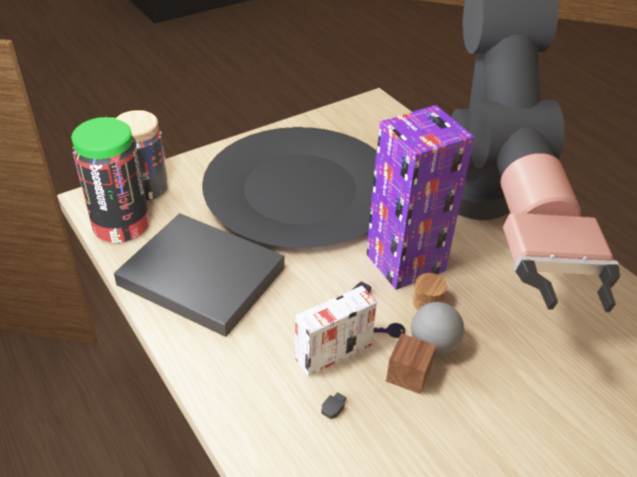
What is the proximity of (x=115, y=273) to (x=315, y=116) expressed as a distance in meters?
0.445

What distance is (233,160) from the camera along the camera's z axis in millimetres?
1004

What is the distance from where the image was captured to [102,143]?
796 millimetres

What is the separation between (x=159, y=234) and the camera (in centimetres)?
86.9

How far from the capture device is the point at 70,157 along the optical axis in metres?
2.554

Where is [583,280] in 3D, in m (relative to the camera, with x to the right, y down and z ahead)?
(0.320, 0.051, 0.862)

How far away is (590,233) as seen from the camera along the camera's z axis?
72.0 cm

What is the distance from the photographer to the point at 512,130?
79.5 cm

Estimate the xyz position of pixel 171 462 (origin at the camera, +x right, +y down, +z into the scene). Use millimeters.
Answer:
(-348, 532, 1669)

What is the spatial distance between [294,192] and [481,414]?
1.311 feet

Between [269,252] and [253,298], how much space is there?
0.224 feet

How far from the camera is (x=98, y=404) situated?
70.18 inches

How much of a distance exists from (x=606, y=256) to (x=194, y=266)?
0.448 meters

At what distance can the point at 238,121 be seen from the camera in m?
2.760

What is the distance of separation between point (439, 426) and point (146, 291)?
1.169ft

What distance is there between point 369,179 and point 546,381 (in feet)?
1.219

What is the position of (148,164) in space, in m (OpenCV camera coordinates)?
(-0.220, -0.095, 0.909)

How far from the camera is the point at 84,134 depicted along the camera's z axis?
809mm
